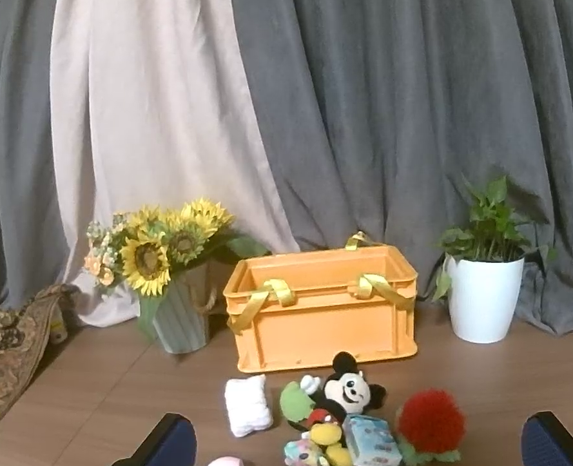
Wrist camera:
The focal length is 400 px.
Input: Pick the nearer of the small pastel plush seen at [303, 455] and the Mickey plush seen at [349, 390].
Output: small pastel plush
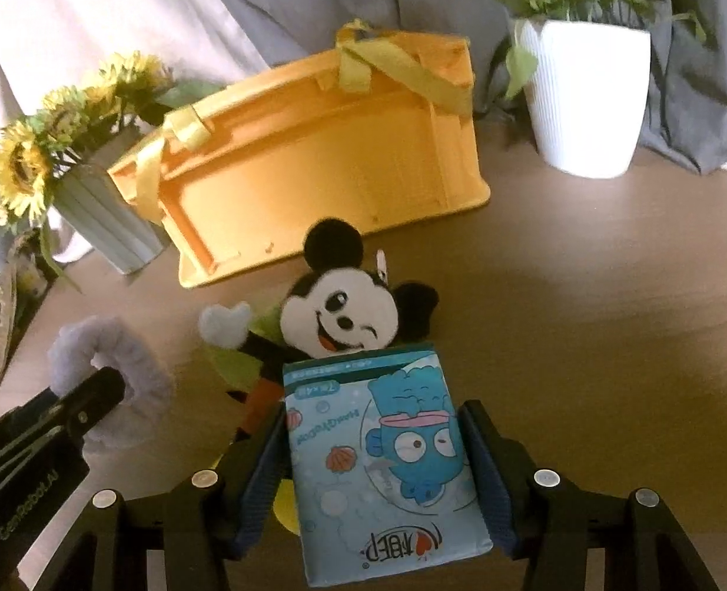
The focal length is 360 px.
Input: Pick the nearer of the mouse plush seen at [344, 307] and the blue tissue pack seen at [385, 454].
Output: blue tissue pack
